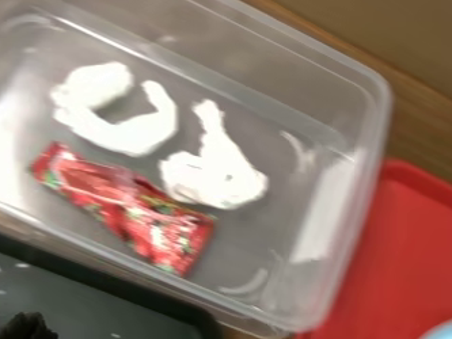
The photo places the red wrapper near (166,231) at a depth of 0.323 m.
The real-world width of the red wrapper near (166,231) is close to 0.043 m.
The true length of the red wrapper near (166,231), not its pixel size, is 0.136 m.
